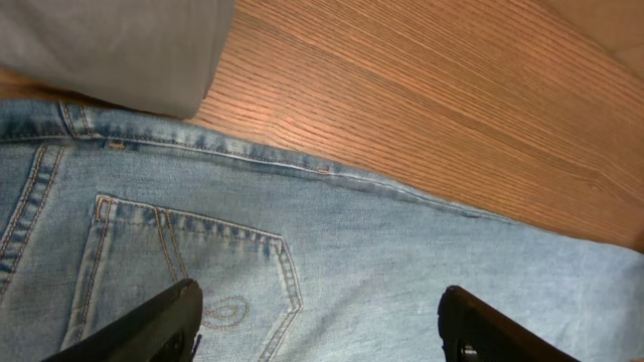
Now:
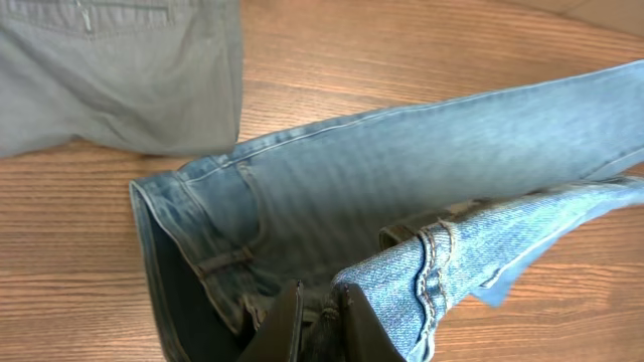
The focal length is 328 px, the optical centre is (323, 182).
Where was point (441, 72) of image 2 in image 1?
[487, 80]
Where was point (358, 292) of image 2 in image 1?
on the gripper
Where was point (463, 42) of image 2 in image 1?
[516, 50]
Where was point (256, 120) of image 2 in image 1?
[240, 75]
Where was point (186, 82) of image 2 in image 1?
out of view
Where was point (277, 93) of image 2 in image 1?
[280, 44]
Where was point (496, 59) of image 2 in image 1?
[545, 82]
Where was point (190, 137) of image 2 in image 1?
[121, 66]
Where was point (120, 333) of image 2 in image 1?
out of view
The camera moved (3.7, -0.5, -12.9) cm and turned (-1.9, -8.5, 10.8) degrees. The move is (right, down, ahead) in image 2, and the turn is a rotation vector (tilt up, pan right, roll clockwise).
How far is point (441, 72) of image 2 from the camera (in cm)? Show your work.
Same point in image 1: (487, 80)
Lens distortion: small
With the camera's turn undone = (487, 80) rotated by (1.9, 8.5, -10.8) degrees = (529, 21)
Parallax in x = 529 - 441 = 88 px
Pixels from centre = 529 - 323 = 206 px
Depth = (focal length · move right - pixels from centre · move ahead) / parallax = (328 · 3.7 - 206 · (-12.9)) / 88 = (1213.6 - (-2657.4)) / 88 = 3871 / 88 = 44.0 cm
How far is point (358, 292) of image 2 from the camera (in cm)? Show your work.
Same point in image 1: it moves with the camera, so can't triangulate
Depth by eye ≈ 8.4 cm
